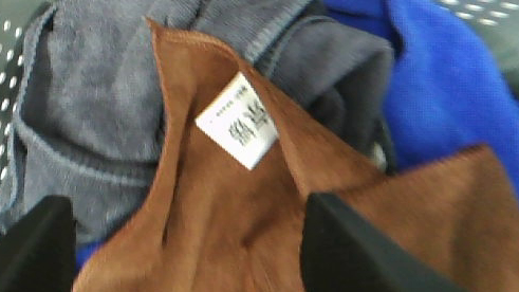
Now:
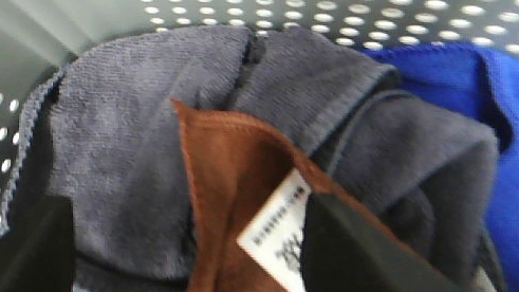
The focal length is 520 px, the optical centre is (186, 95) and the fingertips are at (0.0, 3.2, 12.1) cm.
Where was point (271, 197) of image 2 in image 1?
[222, 93]
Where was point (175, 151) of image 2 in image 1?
[150, 66]
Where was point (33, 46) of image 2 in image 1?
out of view
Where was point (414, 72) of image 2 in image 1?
[339, 4]
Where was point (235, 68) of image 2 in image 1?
[195, 0]
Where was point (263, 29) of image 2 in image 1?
out of view
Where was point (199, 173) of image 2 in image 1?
[167, 75]
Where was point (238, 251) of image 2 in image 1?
[198, 134]
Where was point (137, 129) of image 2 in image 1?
[119, 51]
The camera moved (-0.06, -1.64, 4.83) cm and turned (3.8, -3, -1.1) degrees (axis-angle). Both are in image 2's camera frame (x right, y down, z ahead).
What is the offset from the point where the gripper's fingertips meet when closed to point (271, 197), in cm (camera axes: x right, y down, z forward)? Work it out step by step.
Same point in image 1: (222, 93)
Lens distortion: small
Corrected for the turn = (222, 93) rotated by (-3.8, 3, 1.1) degrees = (249, 129)
Parallax in y = 129 - 197 = -68 px
Pixels from centre = 129 - 95 = 34 px
Depth = (focal length * move down - pixels from centre * move ahead) / parallax = (520 * (-1.64) - 34 * 4.83) / (-68) = (-852.8 - 164.22) / (-68) = -1017.02 / (-68) = 15.0 cm
Right of the camera = (x - centre x) * depth / focal length = (271 - 186) * 15.0 / 520 = 2.5 cm
Down from the camera = (y - centre y) * depth / focal length = (197 - 95) * 15.0 / 520 = 2.9 cm
From the fingertips = (right, down, depth) - fingertips = (2.5, 2.9, 15.0) - (0.0, 3.2, 12.1) = (2.5, -0.3, 2.9) cm
Between the fingers? no
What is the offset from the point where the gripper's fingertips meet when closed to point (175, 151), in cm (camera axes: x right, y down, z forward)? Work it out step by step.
Same point in image 1: (150, 66)
Lens distortion: small
Corrected for the turn = (150, 66) rotated by (-3.8, 3, 1.1) degrees = (178, 100)
Parallax in y = 100 - 151 = -51 px
Pixels from centre = 100 - 95 = 5 px
Depth = (focal length * move down - pixels from centre * move ahead) / parallax = (520 * (-1.64) - 5 * 4.83) / (-51) = (-852.8 - 24.15) / (-51) = -876.95 / (-51) = 17.2 cm
Right of the camera = (x - centre x) * depth / focal length = (175 - 186) * 17.2 / 520 = -0.4 cm
Down from the camera = (y - centre y) * depth / focal length = (151 - 95) * 17.2 / 520 = 1.9 cm
From the fingertips = (right, down, depth) - fingertips = (-0.4, 1.9, 17.2) - (0.0, 3.2, 12.1) = (-0.4, -1.3, 5.1) cm
Between the fingers? no
